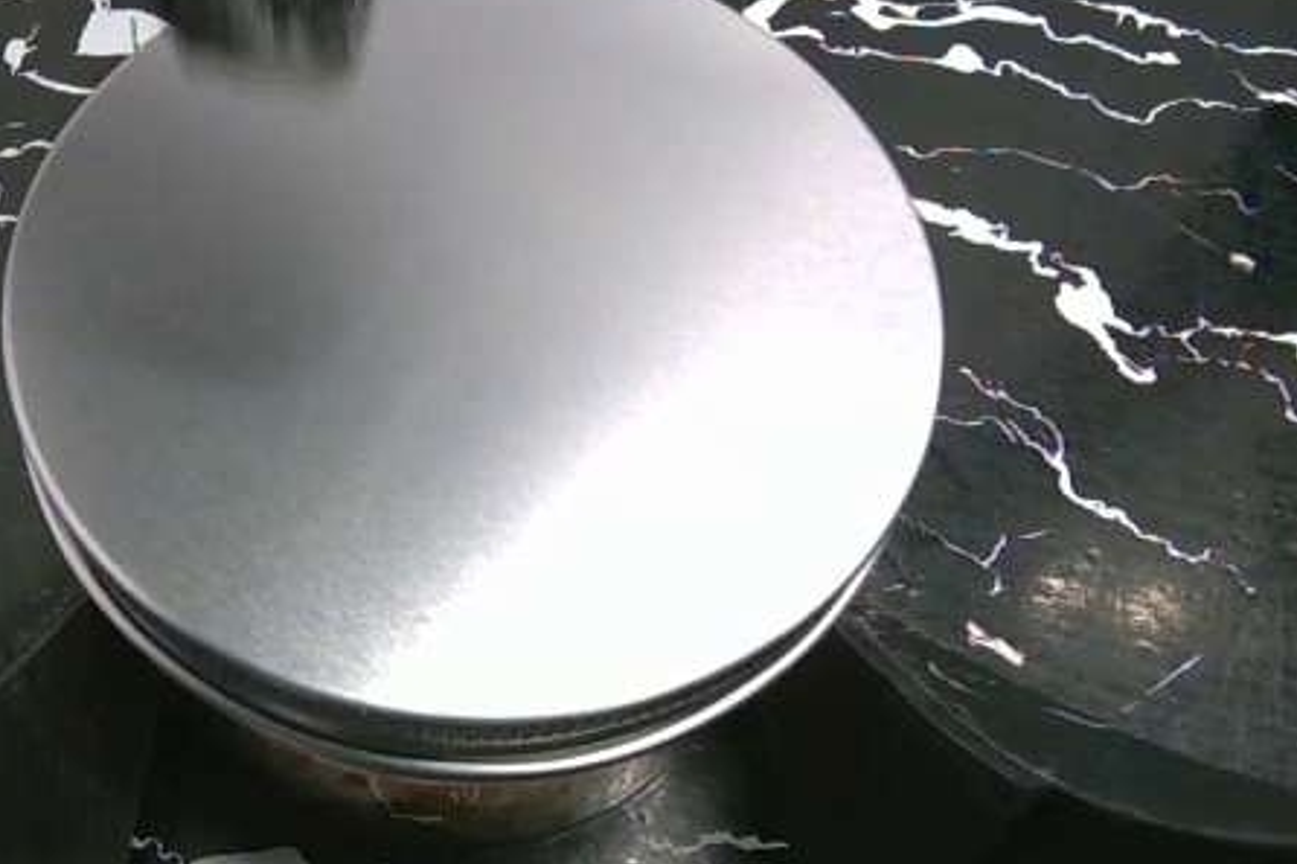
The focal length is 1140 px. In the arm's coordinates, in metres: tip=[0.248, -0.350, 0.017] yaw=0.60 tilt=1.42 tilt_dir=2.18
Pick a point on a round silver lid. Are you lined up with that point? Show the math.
Round silver lid: at (478, 382)
Where the gripper would land if lowered vertically: (472, 582)
Offset right in the image ~ 0.002 m
Offset up in the image ~ -0.009 m (measured in the arm's xy plane; from this camera angle, the point appears above the landing spot)
Image right, in the arm's axes = (cos(yaw), sin(yaw)) = (cos(0.60), sin(0.60)) = (0.825, 0.565)
Image up, in the arm's axes = (-sin(yaw), cos(yaw)) = (-0.565, 0.825)
Move = offset right * image right + offset up * image up = 0.002 * (0.825, 0.565) + (-0.009) * (-0.565, 0.825) = (0.007, -0.006) m
New position = tip + move = (0.248, -0.350) + (0.007, -0.006) = (0.255, -0.356) m
Length of the move = sqrt(0.007**2 + (-0.006)**2) = 0.009 m
Lined up (within 0.02 m)? 0.009 < 0.02, so yes
